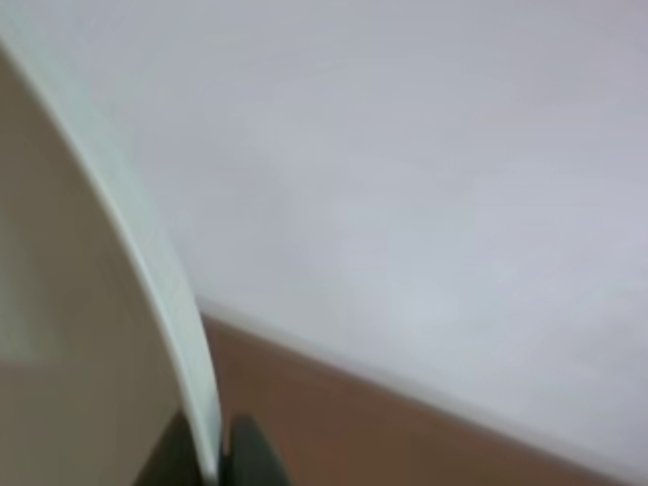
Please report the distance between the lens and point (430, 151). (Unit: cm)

roughly 46.4 cm

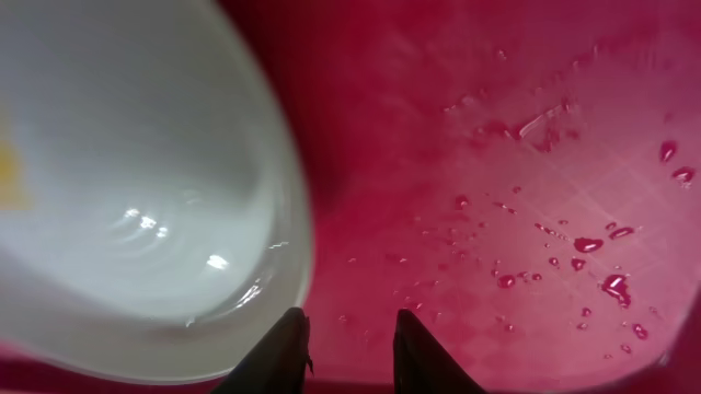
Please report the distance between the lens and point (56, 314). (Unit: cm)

roughly 15.9 cm

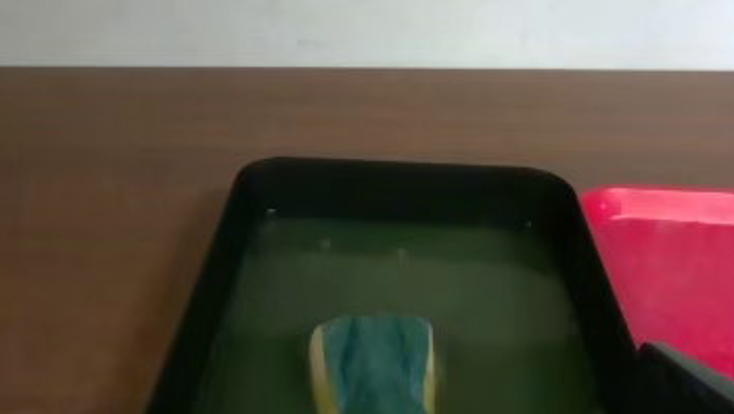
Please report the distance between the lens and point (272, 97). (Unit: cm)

roughly 56.9 cm

